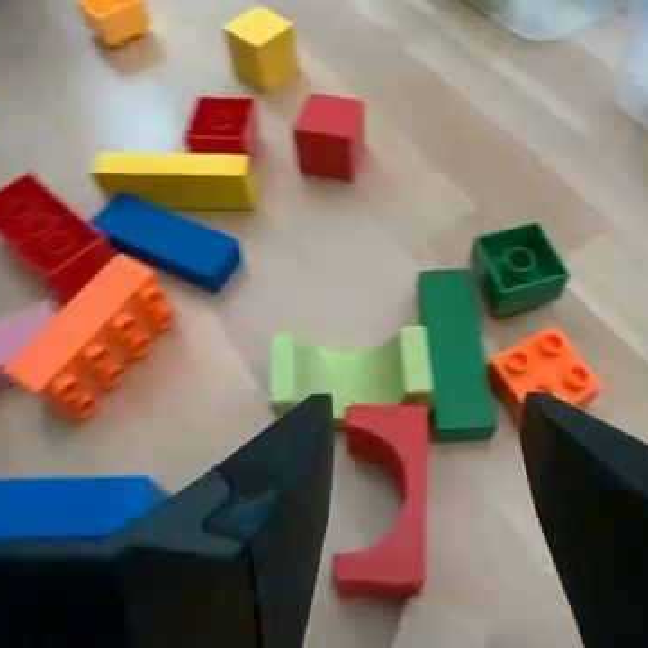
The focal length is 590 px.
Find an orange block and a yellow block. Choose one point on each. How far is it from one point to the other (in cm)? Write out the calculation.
Orange block: pixel (69, 366), depth: about 22.1 cm
Yellow block: pixel (186, 180), depth: about 28.4 cm
Offset in the image plane: about 8.9 cm
Depth offset = 28.4 - 22.1 = 6.3 cm
Distance = sqrt(offset in the image plane^2 + depth offset^2) = sqrt(8.9^2 + 6.3^2) = 10.9 cm
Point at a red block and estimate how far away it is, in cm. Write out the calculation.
Pixel: (330, 123)
Edges: (325, 176), (333, 95)
Span in pixels = sqrt((333 - 325)^2 + (176 - 95)^2) = 81 px
Real span: about 4.1 cm
Depth = focal length * real span / span in pixels = 590 * 4.1 / 81 = 29.9 cm
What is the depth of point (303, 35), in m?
0.379
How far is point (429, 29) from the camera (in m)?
0.381
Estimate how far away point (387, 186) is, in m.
0.308
